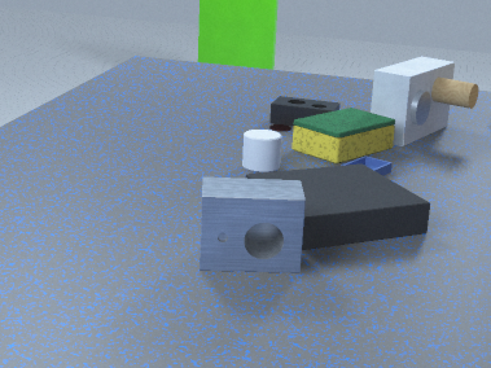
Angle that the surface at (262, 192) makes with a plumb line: 89°
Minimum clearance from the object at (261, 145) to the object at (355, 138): 5.1 centimetres
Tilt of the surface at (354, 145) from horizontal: 90°
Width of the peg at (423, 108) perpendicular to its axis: 3.9 centimetres
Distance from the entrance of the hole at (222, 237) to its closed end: 0.4 centimetres
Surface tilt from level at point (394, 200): 1°
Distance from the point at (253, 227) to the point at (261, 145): 21.5 centimetres
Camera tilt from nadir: 71°
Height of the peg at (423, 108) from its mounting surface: 0.7 centimetres
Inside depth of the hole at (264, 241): 3.1 centimetres
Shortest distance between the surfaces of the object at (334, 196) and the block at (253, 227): 0.5 centimetres
